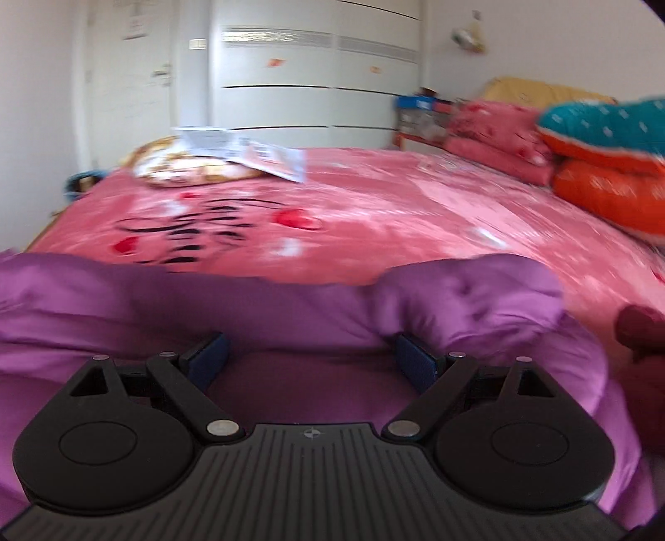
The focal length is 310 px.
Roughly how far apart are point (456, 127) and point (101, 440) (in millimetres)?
1647

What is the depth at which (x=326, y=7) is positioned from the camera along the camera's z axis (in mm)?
1619

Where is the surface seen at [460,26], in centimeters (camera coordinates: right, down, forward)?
(96.2, -173.8, 154.4)

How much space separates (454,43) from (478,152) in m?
1.242

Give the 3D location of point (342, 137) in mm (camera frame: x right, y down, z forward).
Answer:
(122, -996, 2181)

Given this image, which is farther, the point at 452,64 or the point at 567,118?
the point at 452,64

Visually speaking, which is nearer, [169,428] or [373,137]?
[169,428]

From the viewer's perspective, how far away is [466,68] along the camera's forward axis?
65.34 inches

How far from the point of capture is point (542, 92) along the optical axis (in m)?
1.158

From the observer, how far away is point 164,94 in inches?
77.94

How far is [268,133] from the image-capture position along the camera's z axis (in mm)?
1994

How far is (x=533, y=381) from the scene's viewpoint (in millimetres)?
71

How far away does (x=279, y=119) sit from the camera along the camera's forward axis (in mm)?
1967

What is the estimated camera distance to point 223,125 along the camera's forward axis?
6.111 ft

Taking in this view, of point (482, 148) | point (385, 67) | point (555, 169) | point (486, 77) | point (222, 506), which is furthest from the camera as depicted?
point (385, 67)

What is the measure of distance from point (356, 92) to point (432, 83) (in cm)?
62.6

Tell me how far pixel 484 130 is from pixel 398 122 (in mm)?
1214

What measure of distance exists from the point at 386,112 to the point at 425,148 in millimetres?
575

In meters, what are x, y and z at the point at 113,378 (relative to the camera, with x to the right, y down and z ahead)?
(-0.058, 0.029, 0.066)

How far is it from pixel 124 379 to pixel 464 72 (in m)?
2.380

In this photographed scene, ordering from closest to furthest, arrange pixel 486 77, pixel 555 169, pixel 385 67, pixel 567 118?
1. pixel 567 118
2. pixel 555 169
3. pixel 486 77
4. pixel 385 67

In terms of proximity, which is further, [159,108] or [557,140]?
[159,108]

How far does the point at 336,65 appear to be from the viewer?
74.12 inches
